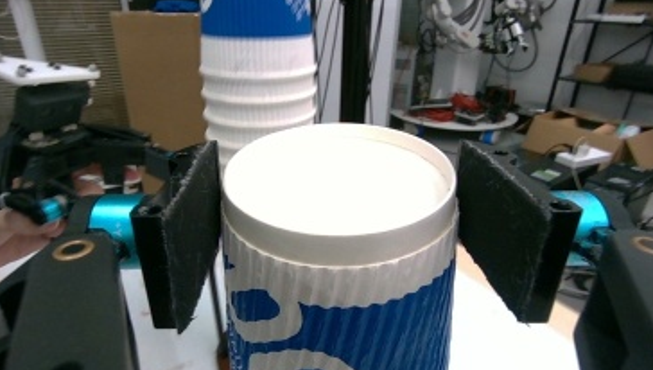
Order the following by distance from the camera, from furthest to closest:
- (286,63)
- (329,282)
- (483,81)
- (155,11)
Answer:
(483,81) > (155,11) > (286,63) > (329,282)

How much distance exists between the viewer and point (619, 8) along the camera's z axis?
2.62 metres

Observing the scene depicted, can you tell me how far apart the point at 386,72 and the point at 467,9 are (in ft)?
3.02

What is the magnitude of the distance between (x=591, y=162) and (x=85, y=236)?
1.93 metres

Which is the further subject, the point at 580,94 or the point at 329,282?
the point at 580,94

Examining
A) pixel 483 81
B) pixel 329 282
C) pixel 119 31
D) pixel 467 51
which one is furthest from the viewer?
pixel 483 81

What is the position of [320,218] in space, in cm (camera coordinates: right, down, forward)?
(-0.1, 0.7, 8.0)

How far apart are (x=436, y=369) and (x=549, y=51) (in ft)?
11.87

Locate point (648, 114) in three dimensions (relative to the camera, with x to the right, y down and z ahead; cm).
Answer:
(214.2, -47.1, 270.0)

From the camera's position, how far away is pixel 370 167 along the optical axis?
0.10 m

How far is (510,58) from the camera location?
3375mm

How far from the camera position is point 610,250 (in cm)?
6.9

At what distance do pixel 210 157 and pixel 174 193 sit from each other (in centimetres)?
2.3

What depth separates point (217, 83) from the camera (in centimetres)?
24.0

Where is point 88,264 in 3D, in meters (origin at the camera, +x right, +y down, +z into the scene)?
(-0.040, 0.013, 0.063)

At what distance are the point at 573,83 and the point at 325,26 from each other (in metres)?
2.45

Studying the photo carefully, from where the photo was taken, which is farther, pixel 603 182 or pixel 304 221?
pixel 603 182

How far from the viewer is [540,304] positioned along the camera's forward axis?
0.259 feet

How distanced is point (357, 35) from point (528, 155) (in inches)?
66.59

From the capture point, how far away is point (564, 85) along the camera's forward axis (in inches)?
122.55

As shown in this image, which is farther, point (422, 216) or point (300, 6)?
point (300, 6)

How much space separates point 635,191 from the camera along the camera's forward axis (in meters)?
1.49

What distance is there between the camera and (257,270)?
0.08 meters
